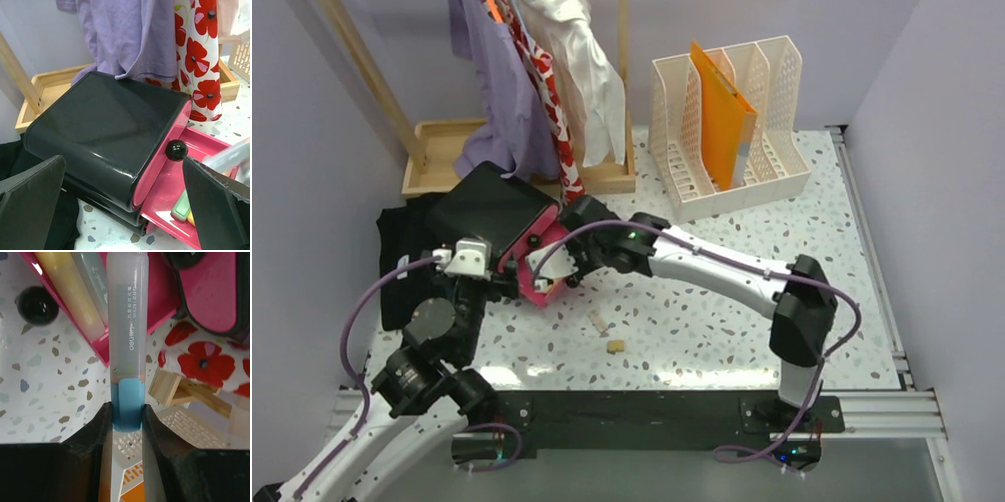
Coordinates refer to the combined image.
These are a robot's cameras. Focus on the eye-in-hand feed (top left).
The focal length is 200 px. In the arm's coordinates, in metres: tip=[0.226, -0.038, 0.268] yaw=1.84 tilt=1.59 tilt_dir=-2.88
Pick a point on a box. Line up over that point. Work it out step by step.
Box: pixel (105, 131)
Where the gripper would land: (152, 246)
Gap right in the image ≈ -0.042 m
Gap up in the image ≈ 0.100 m
Image right, in the arm's axes = (cos(yaw), sin(yaw)) = (cos(1.84), sin(1.84)) = (-0.266, 0.964)
Image up, in the arm's axes = (-sin(yaw), cos(yaw)) = (-0.964, -0.266)
Move = gap right · image right + gap up · image up = -0.042 · (-0.266, 0.964) + 0.100 · (-0.964, -0.266) = (-0.085, -0.067) m
Target = tip + move = (0.226, -0.038) + (-0.085, -0.067) = (0.141, -0.105) m
Length of the move = √((-0.085)² + (-0.067)²) = 0.108 m
Lined up before moving (within 0.02 m)? 0.108 ≥ 0.02, so no
